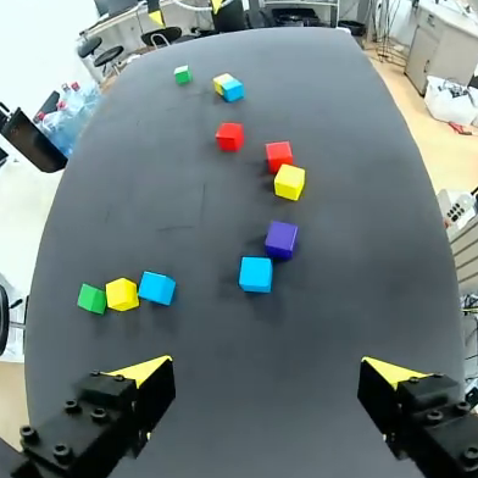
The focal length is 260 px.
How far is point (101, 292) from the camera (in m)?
0.29
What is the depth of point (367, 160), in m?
0.33
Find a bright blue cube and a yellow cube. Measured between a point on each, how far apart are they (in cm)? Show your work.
Bright blue cube: at (255, 268), depth ~ 26.5 cm
Yellow cube: at (290, 177), depth ~ 29.5 cm
Gap across the image ~ 11.7 cm
Depth gap = 29.5 - 26.5 = 3.0 cm
Total distance = sqrt(gap across the image**2 + depth gap**2) = sqrt(11.7**2 + 3.0**2) = 12.1 cm
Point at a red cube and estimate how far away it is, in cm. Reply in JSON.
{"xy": [231, 133], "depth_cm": 32.8}
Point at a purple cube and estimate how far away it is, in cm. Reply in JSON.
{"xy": [282, 234], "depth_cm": 27.4}
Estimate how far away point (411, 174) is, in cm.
31.9
